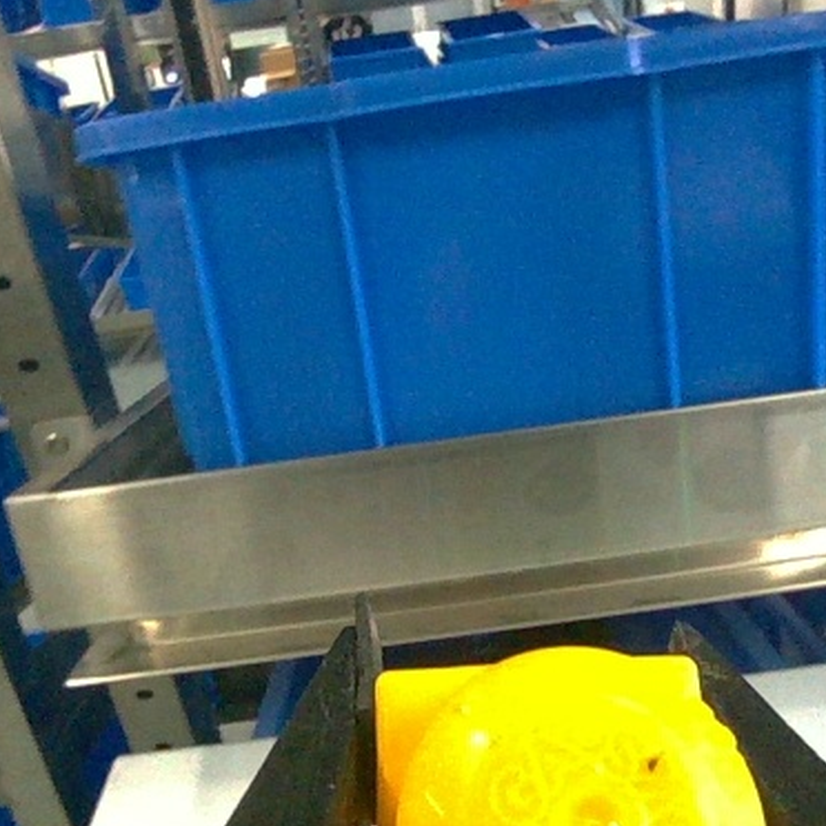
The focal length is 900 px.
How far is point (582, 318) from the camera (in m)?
0.390
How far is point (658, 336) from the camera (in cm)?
39.4
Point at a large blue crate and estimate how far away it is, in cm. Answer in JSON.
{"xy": [573, 232], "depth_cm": 37.8}
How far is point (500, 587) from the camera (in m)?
0.435
